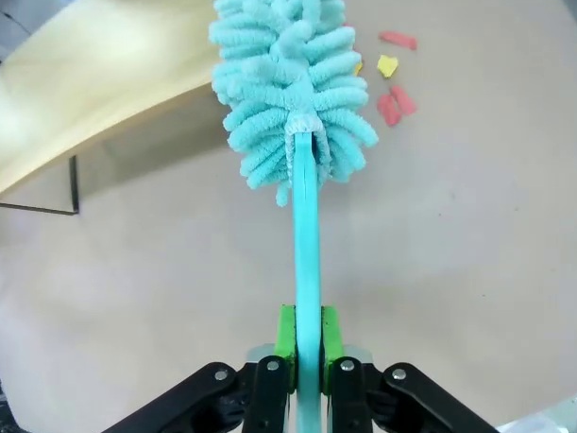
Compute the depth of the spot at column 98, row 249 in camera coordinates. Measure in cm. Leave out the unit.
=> 43.2
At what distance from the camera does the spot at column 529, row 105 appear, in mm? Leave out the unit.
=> 319
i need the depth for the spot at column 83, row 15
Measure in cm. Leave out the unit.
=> 27.2
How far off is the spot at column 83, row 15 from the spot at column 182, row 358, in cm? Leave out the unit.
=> 42.1
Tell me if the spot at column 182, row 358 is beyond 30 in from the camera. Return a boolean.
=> false
